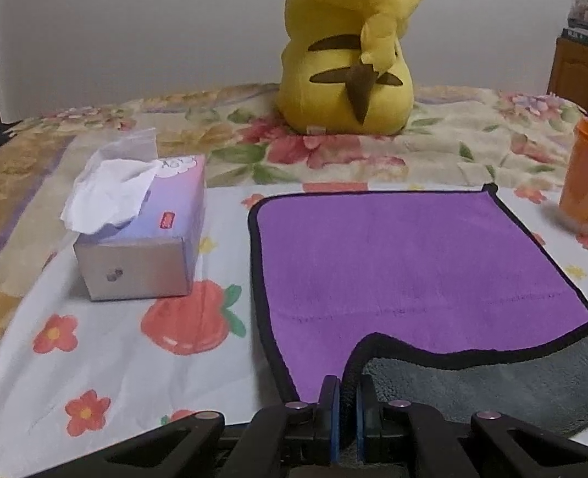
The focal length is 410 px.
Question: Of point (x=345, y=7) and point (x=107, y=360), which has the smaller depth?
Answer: Point (x=107, y=360)

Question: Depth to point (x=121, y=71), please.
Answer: Around 145.9 cm

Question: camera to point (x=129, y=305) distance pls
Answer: Around 30.4 cm

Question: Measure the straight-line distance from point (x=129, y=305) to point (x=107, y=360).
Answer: Around 5.7 cm

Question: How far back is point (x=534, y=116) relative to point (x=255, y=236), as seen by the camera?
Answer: Around 49.1 cm

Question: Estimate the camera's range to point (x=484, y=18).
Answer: Around 147.1 cm

